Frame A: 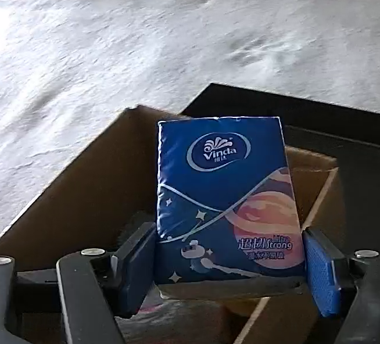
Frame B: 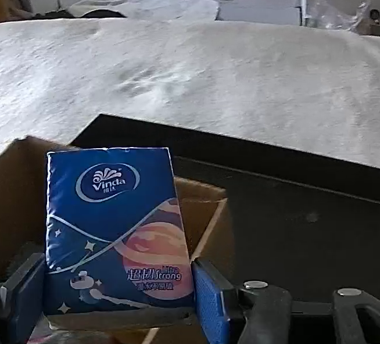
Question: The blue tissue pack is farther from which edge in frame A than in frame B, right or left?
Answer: Left.

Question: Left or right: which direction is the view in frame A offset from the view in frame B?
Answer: Left.

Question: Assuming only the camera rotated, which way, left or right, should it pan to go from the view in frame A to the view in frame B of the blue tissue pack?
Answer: Right.

